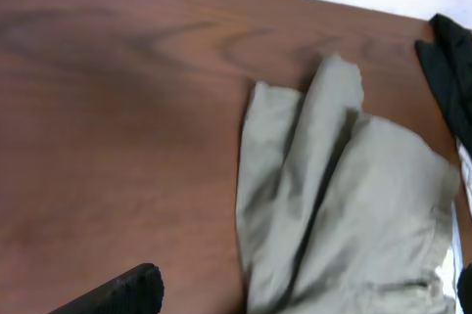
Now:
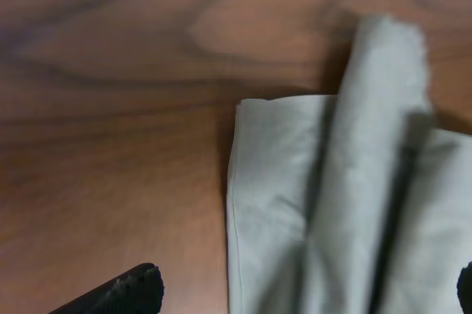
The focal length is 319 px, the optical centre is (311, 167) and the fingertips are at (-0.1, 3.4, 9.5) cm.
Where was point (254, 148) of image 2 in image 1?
[260, 109]
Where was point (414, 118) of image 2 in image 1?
[352, 113]
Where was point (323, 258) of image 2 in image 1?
[291, 169]
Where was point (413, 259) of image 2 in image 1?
[341, 176]
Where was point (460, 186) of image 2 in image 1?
[371, 142]
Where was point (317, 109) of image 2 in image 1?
[295, 98]
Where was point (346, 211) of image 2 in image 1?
[307, 143]
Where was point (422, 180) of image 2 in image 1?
[350, 140]
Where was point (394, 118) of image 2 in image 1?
[339, 109]
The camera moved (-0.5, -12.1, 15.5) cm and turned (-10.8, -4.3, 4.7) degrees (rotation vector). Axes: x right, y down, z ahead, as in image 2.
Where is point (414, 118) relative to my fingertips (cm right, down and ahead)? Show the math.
In image 1: (352, 113)
Lens distortion: small
Without the rotation = (352, 113) rotated by (10.8, 4.3, -4.7) degrees = (372, 43)
Shift in y = 43 - 118 = -75 px
Pixels from centre = 43 - 167 = -124 px
Depth = (focal length * move down - pixels from centre * move ahead) / shift = (319 * (-12.1) - (-124) * 15.5) / (-75) = (-3859.9 - (-1922)) / (-75) = -1937.9 / (-75) = 25.8 cm
Right of the camera = (x - centre x) * depth / focal length = (414 - 311) * 25.8 / 319 = 8.3 cm
Down from the camera = (y - centre y) * depth / focal length = (118 - 167) * 25.8 / 319 = -4.0 cm
From the fingertips = (right, down, depth) - fingertips = (8.3, -4.0, 25.8) - (-0.1, 3.4, 9.5) = (8.4, -7.4, 16.3) cm
Would closing now pinch that exact spot? no
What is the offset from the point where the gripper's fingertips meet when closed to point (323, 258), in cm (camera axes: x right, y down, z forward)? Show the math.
In image 1: (291, 169)
Lens distortion: small
Without the rotation = (291, 169) rotated by (10.8, 4.3, -4.7) degrees = (313, 109)
Shift in y = 109 - 258 = -149 px
Pixels from centre = 109 - 167 = -58 px
Depth = (focal length * move down - pixels from centre * move ahead) / shift = (319 * (-12.1) - (-58) * 15.5) / (-149) = (-3859.9 - (-899)) / (-149) = -2960.9 / (-149) = 19.9 cm
Right of the camera = (x - centre x) * depth / focal length = (323 - 311) * 19.9 / 319 = 0.7 cm
Down from the camera = (y - centre y) * depth / focal length = (258 - 167) * 19.9 / 319 = 5.7 cm
From the fingertips = (right, down, depth) - fingertips = (0.7, 5.7, 19.9) - (-0.1, 3.4, 9.5) = (0.8, 2.3, 10.4) cm
Would closing now pinch that exact spot? no
